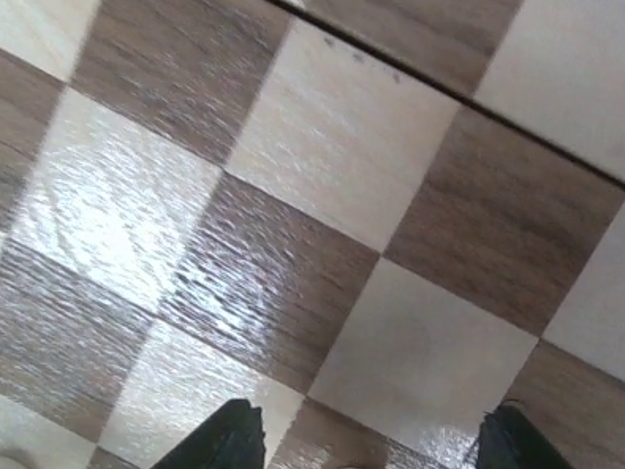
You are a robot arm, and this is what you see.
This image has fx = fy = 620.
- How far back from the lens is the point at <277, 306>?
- The point at <277, 306> sits about 0.111 m away.
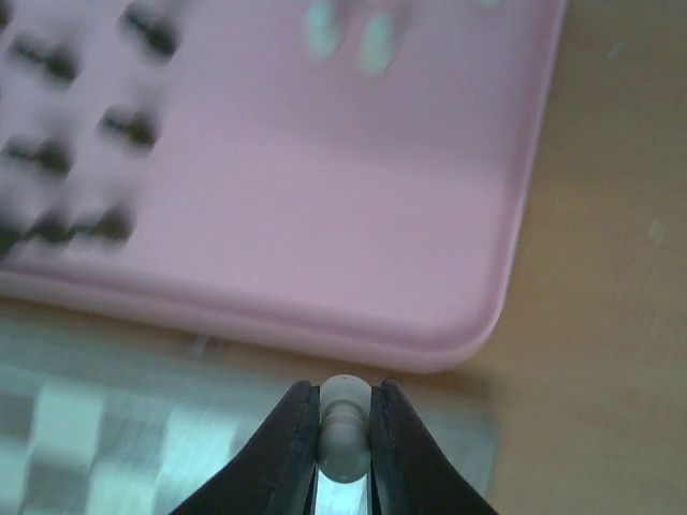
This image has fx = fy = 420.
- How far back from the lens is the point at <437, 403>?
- The point at <437, 403> sits about 0.196 m away.
